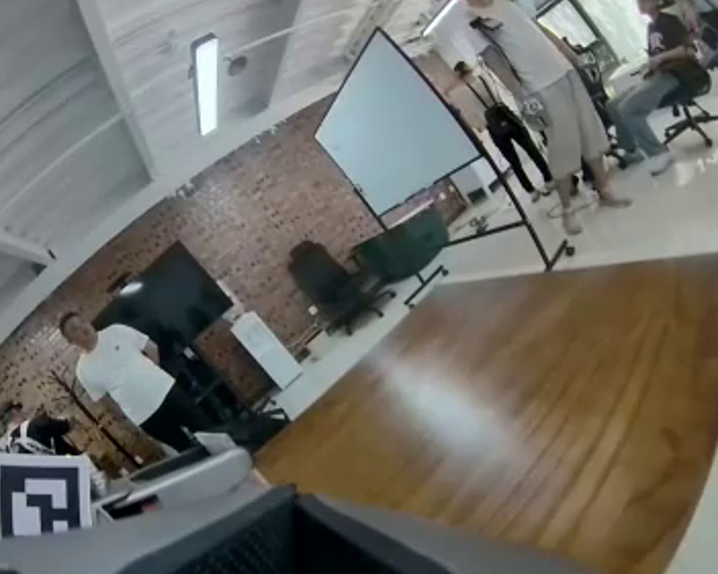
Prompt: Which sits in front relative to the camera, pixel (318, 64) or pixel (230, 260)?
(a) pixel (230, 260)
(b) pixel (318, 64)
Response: (a)

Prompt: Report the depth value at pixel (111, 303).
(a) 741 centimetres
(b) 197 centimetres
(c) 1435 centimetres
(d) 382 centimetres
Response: (b)

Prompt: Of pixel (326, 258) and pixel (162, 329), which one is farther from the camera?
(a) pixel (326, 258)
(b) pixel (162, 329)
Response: (a)

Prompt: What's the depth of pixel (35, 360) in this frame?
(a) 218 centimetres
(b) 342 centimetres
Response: (a)

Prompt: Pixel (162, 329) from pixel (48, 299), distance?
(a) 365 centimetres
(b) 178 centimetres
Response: (b)

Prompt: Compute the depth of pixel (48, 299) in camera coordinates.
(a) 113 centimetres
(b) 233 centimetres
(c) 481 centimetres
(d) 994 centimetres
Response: (b)

